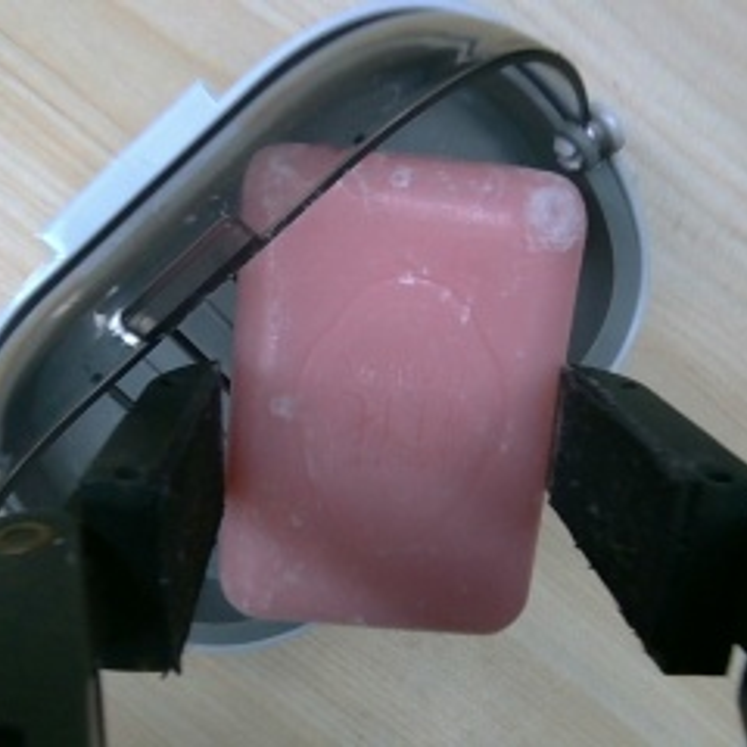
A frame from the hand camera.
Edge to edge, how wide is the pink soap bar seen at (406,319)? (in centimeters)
4.4 centimeters

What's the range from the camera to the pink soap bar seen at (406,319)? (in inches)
3.6 inches

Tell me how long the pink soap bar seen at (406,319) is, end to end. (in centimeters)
6.5 centimeters

